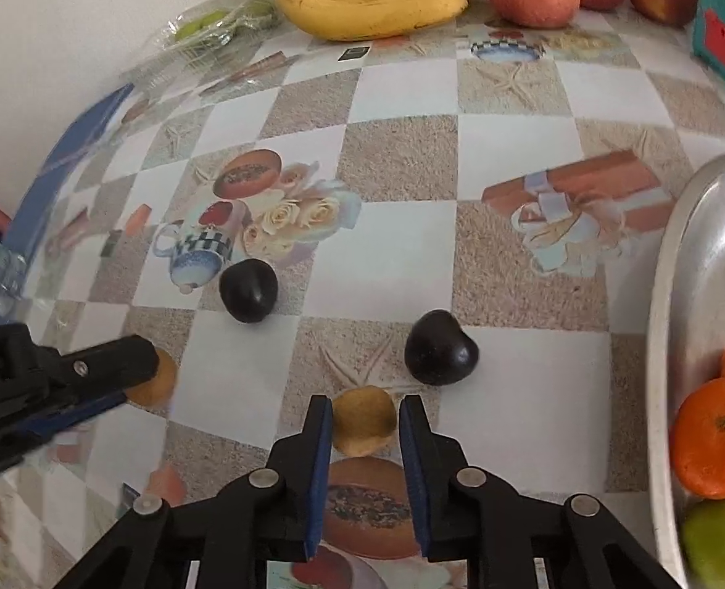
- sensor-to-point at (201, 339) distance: 18 cm
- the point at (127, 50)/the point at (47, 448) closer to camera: The point at (47, 448)
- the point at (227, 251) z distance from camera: 20 cm
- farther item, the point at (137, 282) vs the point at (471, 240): The point at (137, 282)
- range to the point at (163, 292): 21 cm
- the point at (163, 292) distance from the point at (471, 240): 18 cm
